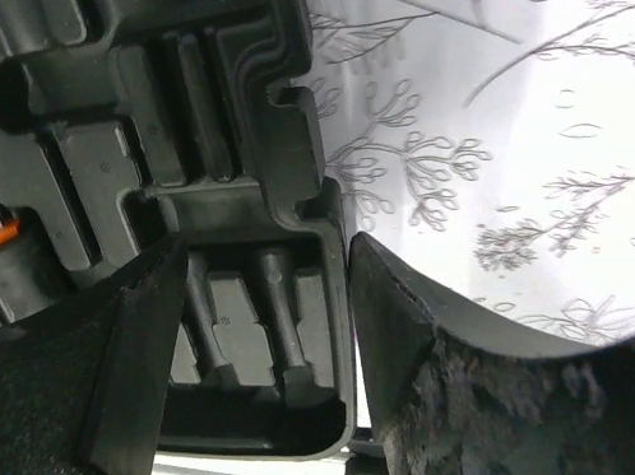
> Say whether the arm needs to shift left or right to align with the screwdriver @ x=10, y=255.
left
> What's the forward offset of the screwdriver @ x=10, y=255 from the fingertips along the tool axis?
0.006m
